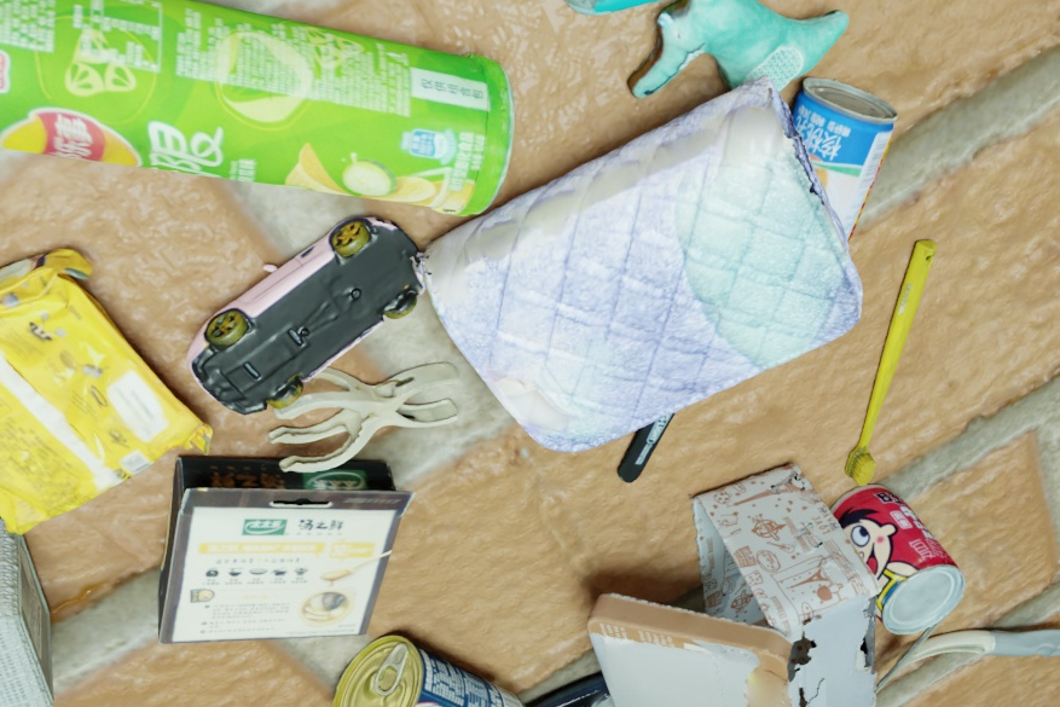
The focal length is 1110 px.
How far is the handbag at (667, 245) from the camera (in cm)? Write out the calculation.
Endpoints: (471, 367), (824, 191)
Actual size ≈ 19.7 cm
Size in pixels = √((824 − 471)² + (367 − 191)²) = 394 px
Distance = focal length × actual size ÷ size in pixels = 1110 × 19.7 ÷ 394 = 55.5 cm
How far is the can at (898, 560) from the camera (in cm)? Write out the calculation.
Endpoints: (870, 485), (933, 626)
Actual size ≈ 11.1 cm
Size in pixels = √((933 − 870)² + (626 − 485)²) = 154 px
Distance = focal length × actual size ÷ size in pixels = 1110 × 11.1 ÷ 154 = 80.0 cm
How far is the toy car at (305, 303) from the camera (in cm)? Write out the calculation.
Endpoints: (206, 392), (411, 240)
Actual size ≈ 12.5 cm
Size in pixels = √((411 − 206)² + (392 − 240)²) = 255 px
Distance = focal length × actual size ÷ size in pixels = 1110 × 12.5 ÷ 255 = 54.4 cm
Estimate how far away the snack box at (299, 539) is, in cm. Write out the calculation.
Endpoints: (166, 549), (391, 549)
Actual size ≈ 12.2 cm
Size in pixels = 391 − 166 = 225 px
Distance = focal length × actual size ÷ size in pixels = 1110 × 12.2 ÷ 225 = 60.2 cm
